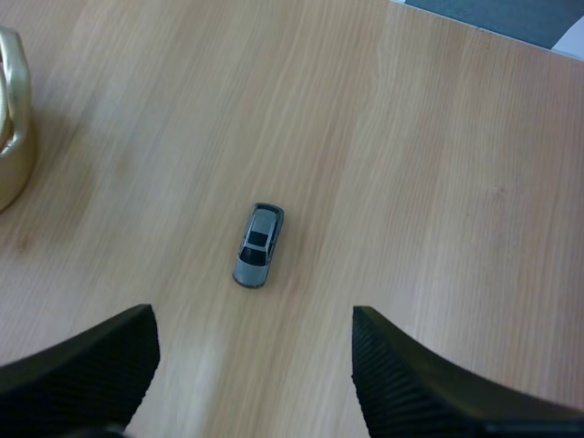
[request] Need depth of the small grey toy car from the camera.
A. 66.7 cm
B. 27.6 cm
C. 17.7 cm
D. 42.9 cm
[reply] B
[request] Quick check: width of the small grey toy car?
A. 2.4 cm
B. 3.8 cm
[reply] A
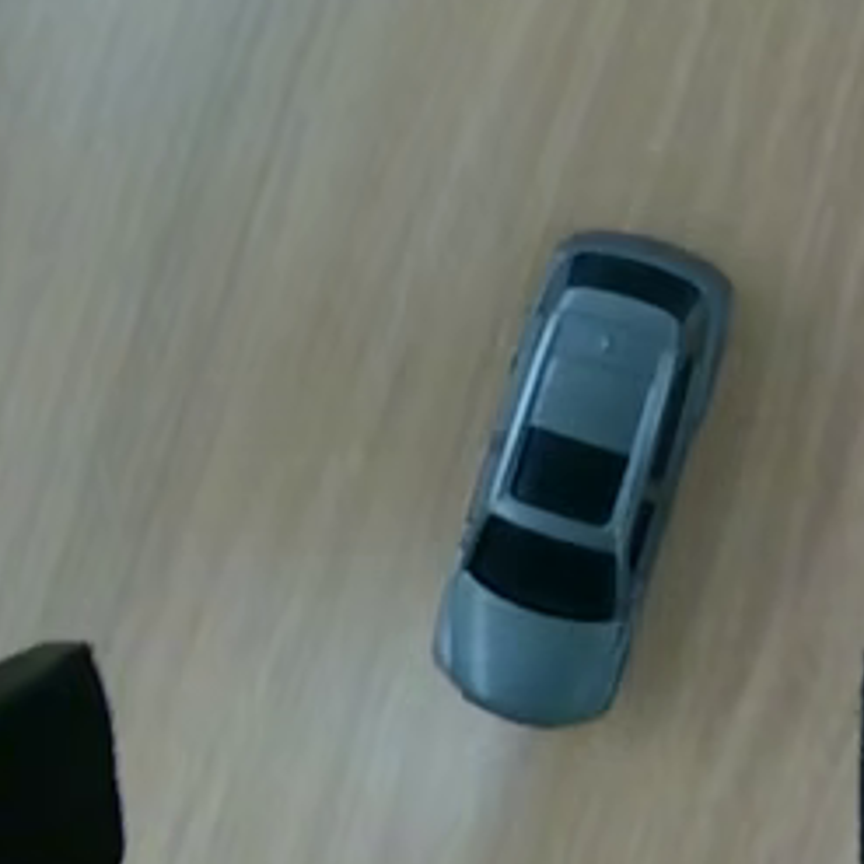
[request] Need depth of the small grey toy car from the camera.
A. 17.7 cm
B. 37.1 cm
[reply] A
